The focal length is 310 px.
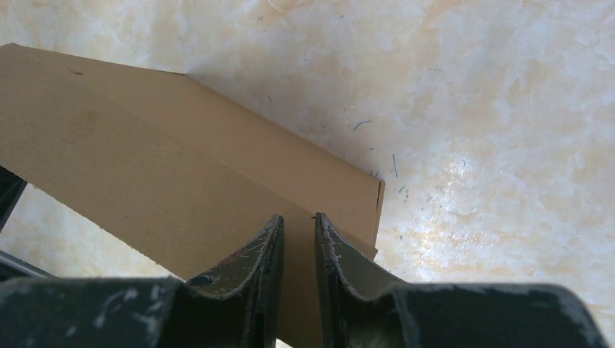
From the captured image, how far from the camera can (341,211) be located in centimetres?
19.5

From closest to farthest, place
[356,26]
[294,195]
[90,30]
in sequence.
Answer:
1. [294,195]
2. [356,26]
3. [90,30]

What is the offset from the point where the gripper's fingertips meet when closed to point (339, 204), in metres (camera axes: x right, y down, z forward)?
(0.024, -0.002, 0.056)

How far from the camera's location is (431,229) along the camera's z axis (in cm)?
32.9

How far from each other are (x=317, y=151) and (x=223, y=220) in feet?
0.58

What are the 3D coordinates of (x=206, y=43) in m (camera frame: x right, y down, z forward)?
(-0.114, -0.149, 0.350)

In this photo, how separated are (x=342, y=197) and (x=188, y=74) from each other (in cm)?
25.3

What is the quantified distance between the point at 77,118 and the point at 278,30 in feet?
0.72

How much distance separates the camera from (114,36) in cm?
37.8

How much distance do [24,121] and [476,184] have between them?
1.158 feet

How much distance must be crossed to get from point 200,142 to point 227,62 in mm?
194

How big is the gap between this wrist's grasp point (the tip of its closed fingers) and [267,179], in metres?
0.04

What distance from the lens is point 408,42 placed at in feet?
0.98

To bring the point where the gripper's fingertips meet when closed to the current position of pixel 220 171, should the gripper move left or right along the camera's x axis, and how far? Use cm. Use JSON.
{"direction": "left", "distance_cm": 4.3}

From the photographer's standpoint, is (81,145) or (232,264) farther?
(81,145)

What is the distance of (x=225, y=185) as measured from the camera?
0.17m

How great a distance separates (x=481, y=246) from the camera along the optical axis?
320 millimetres

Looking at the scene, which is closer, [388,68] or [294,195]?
[294,195]

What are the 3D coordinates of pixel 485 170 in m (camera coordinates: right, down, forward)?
(0.174, -0.005, 0.305)

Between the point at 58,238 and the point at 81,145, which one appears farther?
the point at 58,238

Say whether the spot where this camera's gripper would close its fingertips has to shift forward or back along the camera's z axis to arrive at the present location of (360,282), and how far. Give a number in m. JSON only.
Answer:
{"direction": "back", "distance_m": 0.076}

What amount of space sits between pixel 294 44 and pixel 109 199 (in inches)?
9.64

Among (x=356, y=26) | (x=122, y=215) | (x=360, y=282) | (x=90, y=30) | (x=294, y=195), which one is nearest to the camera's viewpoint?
(x=360, y=282)

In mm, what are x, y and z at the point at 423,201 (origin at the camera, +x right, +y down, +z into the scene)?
(121, 27, 326)

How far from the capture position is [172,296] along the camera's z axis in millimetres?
32

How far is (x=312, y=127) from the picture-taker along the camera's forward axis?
13.35 inches

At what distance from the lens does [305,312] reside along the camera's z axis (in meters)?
0.14
